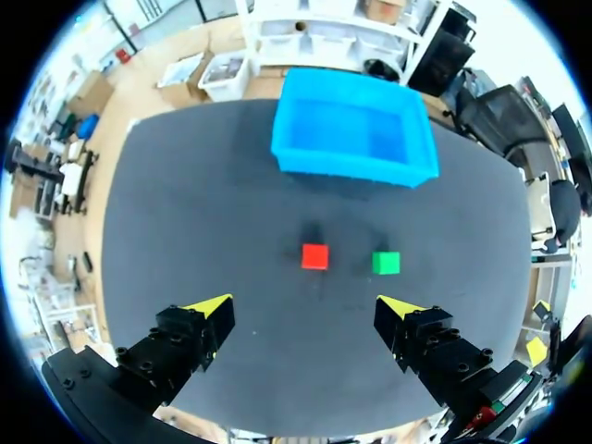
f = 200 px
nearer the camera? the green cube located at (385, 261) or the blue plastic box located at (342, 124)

the green cube

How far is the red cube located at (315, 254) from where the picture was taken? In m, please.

around 0.244 meters

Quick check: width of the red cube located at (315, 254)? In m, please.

around 0.031 meters

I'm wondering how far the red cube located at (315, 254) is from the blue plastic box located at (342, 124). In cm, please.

around 22.2 centimeters

